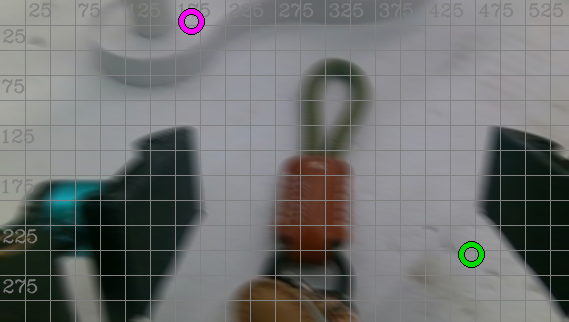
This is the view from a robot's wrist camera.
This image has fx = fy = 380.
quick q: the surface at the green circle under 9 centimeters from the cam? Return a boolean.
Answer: False
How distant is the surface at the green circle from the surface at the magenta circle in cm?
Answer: Approximately 15.9 centimeters.
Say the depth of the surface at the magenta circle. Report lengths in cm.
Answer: Close to 18.4 centimeters.
